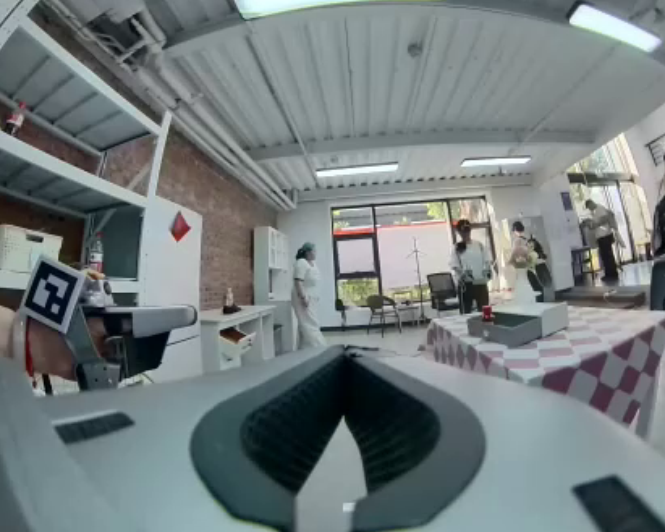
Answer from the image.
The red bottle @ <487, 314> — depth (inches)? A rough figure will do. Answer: 29
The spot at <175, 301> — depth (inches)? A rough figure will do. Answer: 56
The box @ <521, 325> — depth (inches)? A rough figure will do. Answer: 24
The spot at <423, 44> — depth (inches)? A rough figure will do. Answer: 58
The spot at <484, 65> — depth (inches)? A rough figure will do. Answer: 64
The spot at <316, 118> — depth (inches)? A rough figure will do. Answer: 103
